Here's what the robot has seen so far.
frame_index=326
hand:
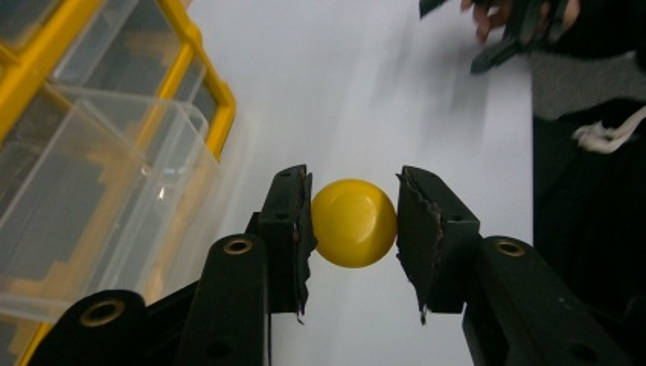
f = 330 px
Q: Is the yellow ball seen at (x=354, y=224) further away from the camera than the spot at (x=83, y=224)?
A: no
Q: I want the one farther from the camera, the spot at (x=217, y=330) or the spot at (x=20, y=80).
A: the spot at (x=20, y=80)
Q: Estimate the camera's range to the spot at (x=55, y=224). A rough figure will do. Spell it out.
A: seven inches
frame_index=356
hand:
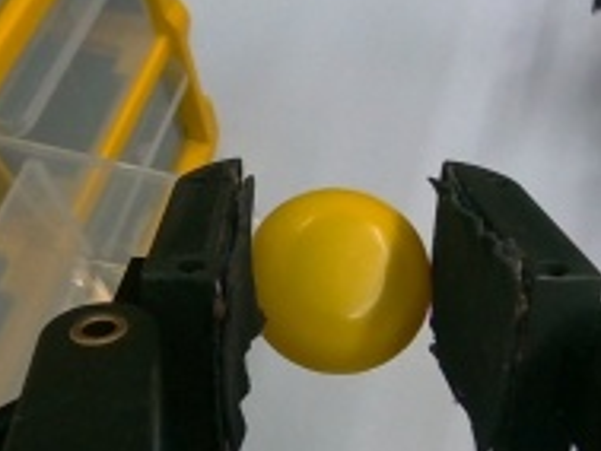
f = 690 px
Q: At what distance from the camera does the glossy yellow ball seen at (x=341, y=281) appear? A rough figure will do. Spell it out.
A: four inches
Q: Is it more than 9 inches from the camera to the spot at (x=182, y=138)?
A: yes
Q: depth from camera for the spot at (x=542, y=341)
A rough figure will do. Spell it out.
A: three inches
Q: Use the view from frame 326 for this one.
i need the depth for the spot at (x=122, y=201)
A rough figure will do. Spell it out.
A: nine inches
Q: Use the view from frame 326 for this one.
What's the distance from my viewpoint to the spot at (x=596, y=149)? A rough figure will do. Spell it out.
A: sixteen inches
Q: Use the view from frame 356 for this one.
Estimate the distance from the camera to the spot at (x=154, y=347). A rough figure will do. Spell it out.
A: three inches
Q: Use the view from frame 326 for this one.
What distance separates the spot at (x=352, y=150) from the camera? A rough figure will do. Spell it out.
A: fifteen inches
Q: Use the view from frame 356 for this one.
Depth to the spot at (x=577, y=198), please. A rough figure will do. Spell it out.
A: seventeen inches
